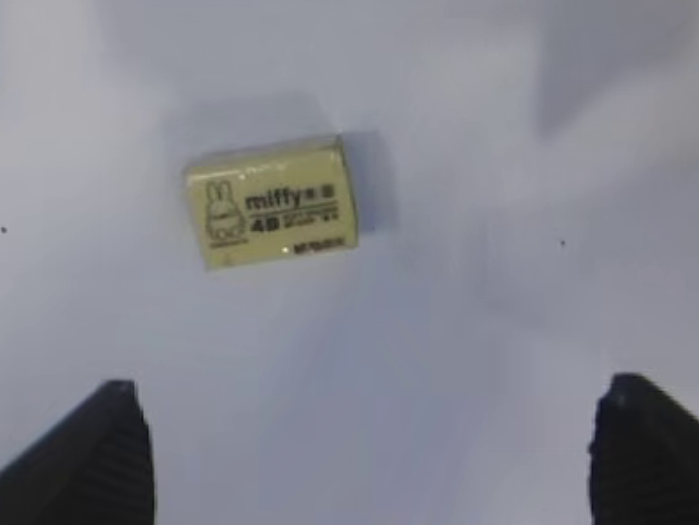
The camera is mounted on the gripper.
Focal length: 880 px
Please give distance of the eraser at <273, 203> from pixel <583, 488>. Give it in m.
roughly 0.104m

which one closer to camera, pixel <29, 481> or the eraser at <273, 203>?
pixel <29, 481>

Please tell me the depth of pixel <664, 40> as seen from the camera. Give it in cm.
roughly 17.5cm

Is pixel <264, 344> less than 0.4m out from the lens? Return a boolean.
true

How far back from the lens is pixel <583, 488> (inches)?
roughly 8.4in

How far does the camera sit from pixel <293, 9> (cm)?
roughly 17.5cm

